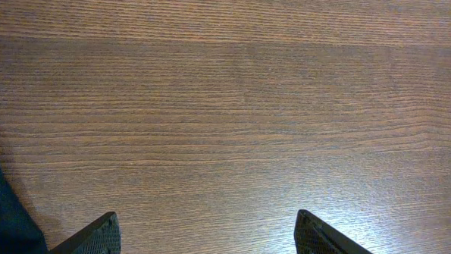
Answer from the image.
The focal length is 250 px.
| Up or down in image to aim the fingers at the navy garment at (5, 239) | Down. |
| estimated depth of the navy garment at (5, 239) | 175 mm. |
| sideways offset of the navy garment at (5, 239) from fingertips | 146 mm left. |
